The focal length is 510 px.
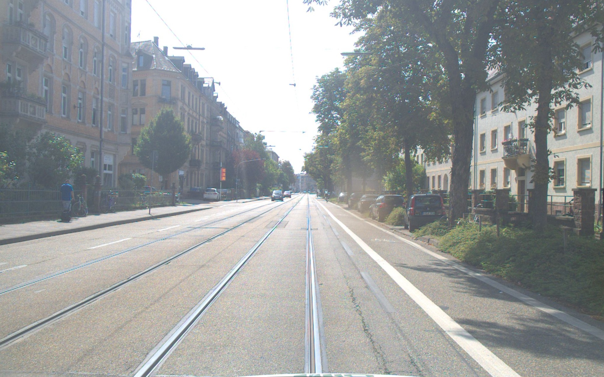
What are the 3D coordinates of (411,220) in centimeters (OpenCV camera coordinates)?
(434, 141, 2121)

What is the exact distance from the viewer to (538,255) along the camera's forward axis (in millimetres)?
9334

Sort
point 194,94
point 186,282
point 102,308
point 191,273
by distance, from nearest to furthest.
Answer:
point 102,308 → point 186,282 → point 191,273 → point 194,94

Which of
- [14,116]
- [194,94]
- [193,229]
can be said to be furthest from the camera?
[194,94]

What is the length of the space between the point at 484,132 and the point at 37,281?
40.3 m

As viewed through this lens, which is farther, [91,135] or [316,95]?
[316,95]

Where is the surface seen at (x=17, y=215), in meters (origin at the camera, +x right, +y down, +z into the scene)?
(-11.18, 1.09, 19.62)

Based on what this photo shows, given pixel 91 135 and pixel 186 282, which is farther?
pixel 91 135

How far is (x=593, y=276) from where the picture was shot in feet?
25.4

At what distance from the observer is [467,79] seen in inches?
640

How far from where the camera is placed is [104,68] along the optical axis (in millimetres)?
41566

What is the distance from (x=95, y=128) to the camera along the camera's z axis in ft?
132

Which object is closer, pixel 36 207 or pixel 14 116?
pixel 36 207

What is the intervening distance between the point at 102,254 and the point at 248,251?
11.5ft

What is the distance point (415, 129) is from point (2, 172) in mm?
16941

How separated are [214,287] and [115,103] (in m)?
39.9

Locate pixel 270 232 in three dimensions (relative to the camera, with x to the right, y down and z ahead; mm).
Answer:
(-1352, 1661, 18908)

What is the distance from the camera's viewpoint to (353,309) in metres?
6.78

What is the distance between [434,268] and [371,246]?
415 cm

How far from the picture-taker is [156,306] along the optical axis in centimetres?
675

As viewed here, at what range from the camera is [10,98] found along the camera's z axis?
2803cm

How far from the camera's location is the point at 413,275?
986cm

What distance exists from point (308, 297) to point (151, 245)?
784cm
